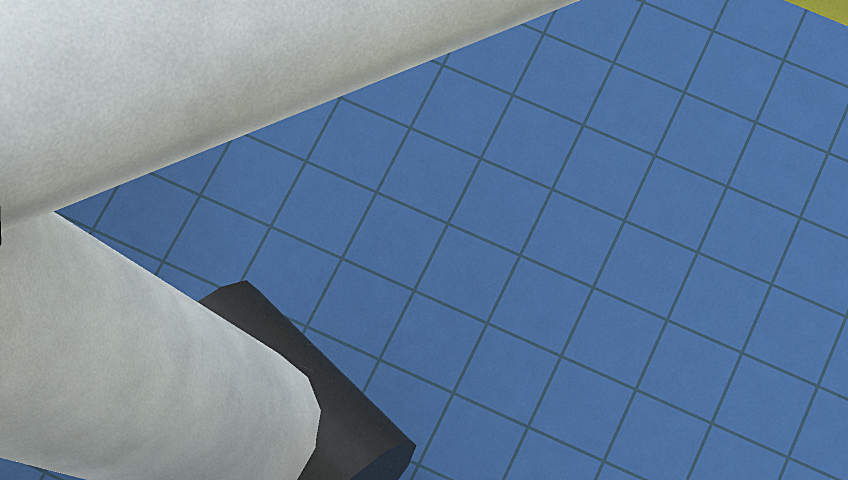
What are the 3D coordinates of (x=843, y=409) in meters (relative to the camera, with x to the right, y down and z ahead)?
(0.178, 0.072, 0.832)

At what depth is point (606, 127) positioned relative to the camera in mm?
880

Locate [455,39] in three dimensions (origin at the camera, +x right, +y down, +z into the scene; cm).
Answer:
(0.6, -3.9, 37.7)

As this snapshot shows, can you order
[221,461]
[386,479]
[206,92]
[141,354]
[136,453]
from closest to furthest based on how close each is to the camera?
1. [206,92]
2. [141,354]
3. [136,453]
4. [221,461]
5. [386,479]

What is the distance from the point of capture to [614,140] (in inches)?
34.56

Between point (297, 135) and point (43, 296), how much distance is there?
0.49 meters

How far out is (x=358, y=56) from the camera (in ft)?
1.16

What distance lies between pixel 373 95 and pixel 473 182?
0.203 feet

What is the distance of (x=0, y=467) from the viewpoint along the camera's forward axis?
32.18 inches

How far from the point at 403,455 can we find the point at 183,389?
0.629ft

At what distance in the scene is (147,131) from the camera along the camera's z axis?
32.7cm

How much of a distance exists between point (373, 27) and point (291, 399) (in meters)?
0.27

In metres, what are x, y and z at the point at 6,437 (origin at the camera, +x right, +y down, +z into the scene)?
(-0.089, 0.042, 0.417)

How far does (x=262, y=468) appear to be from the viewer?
1.922 feet

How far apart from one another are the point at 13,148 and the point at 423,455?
52.9cm

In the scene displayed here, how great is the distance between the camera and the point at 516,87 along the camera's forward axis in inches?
34.91

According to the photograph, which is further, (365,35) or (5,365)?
(5,365)

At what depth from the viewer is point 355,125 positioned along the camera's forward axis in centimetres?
87.8

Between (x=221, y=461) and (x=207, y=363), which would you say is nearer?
(x=207, y=363)

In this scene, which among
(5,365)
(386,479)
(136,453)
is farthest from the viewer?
(386,479)

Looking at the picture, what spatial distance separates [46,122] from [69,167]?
0.01 m

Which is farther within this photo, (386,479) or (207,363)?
(386,479)

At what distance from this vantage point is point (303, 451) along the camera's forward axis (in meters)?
0.62
